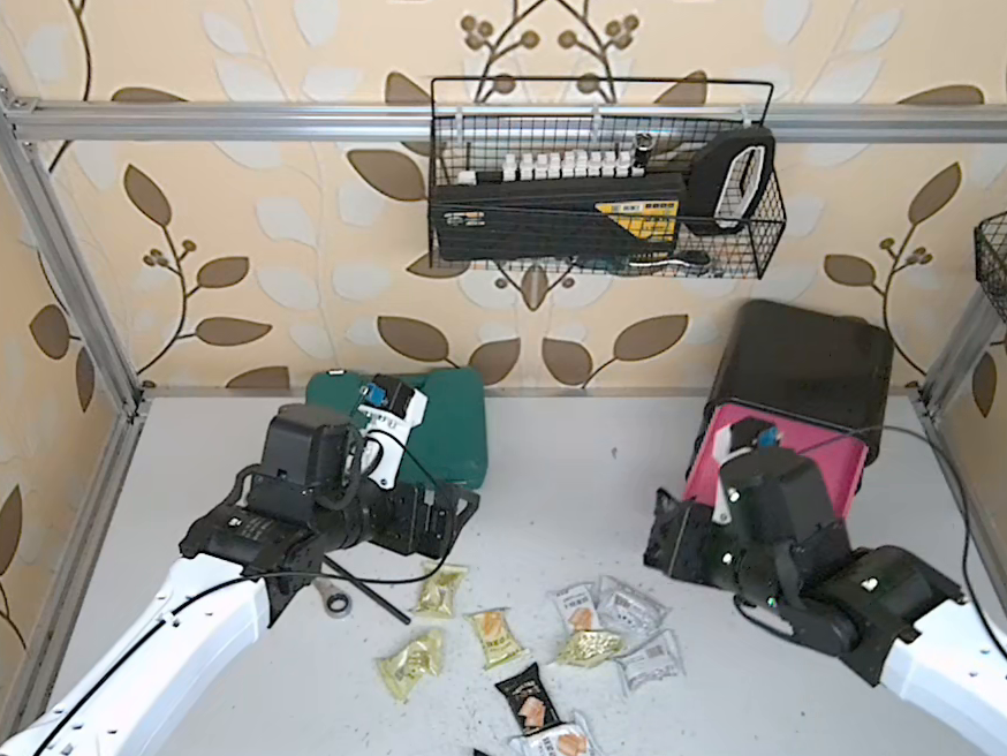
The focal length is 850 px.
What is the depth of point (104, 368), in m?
1.21
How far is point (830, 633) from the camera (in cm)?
54.5
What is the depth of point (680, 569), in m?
0.70
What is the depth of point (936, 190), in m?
1.01
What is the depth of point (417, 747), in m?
0.90
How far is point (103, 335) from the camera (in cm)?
117.1
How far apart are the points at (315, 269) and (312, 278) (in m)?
0.01
